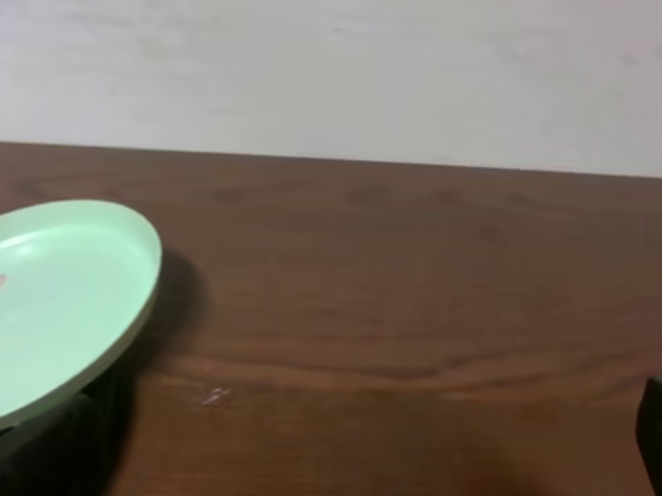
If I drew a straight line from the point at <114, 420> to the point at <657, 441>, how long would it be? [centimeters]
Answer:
28.2 centimeters
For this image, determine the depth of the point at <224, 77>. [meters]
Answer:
0.562 meters
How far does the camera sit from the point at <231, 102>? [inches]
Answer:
22.7 inches
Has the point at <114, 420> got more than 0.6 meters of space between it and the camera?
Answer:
No
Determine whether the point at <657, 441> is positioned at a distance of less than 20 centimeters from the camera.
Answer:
Yes
